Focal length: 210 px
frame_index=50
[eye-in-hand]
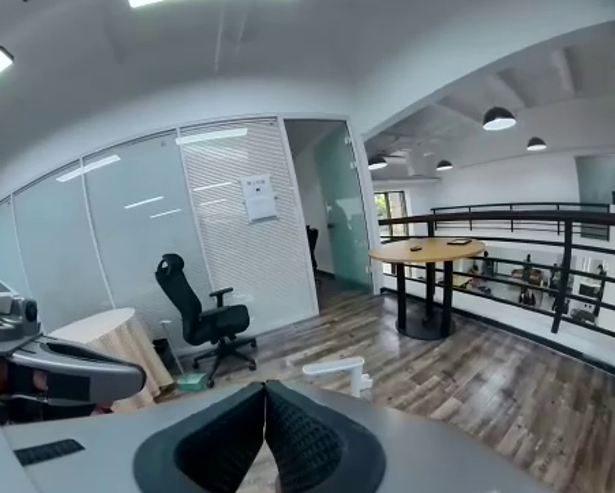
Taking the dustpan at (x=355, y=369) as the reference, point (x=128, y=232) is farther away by 1.17 meters.
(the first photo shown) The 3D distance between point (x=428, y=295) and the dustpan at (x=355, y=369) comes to 1.91 meters.
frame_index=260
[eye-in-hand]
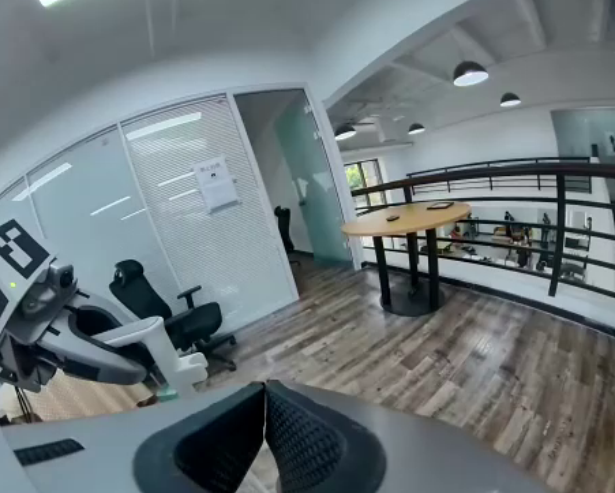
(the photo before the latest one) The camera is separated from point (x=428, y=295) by 1.92 meters.
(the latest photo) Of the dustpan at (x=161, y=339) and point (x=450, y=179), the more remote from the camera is point (x=450, y=179).
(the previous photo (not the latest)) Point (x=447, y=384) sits 1.03 meters from the camera.
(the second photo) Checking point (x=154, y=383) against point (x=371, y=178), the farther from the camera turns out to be point (x=371, y=178).
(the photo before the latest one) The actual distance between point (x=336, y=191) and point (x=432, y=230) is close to 1.44 meters.
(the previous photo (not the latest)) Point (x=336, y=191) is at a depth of 3.07 meters.
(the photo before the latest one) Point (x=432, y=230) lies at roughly 2.14 meters from the camera.
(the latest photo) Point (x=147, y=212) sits 1.50 meters from the camera.
